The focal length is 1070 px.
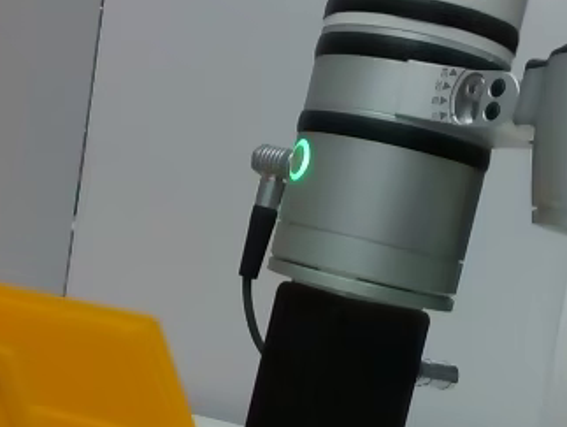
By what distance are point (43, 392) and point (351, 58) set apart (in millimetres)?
349

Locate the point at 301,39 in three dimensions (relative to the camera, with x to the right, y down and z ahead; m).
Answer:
(0.013, -0.136, 0.845)

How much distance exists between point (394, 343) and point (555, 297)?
0.547m

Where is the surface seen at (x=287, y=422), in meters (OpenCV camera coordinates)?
(0.001, 0.055, 0.280)

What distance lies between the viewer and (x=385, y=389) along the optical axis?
287 mm

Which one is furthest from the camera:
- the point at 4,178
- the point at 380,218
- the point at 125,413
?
the point at 4,178

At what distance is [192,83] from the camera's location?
2.856ft

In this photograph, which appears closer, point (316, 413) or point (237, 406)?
point (316, 413)

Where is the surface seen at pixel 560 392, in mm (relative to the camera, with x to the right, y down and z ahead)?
(609, 395, 2363)

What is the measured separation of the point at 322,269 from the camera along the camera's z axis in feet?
0.915

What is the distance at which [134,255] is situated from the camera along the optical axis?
0.886 meters

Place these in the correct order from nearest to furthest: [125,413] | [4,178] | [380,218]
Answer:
[380,218] → [125,413] → [4,178]

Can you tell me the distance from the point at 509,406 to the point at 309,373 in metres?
0.566

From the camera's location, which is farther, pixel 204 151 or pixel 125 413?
pixel 204 151

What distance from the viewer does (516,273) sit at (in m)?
0.808

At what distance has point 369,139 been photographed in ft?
0.907

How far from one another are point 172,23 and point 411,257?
631mm

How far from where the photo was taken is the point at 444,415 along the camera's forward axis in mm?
821

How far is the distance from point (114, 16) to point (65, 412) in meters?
0.422

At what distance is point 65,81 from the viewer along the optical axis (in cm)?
85.9

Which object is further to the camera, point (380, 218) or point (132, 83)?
point (132, 83)

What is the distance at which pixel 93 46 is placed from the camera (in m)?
0.892

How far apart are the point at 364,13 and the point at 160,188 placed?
0.615 meters
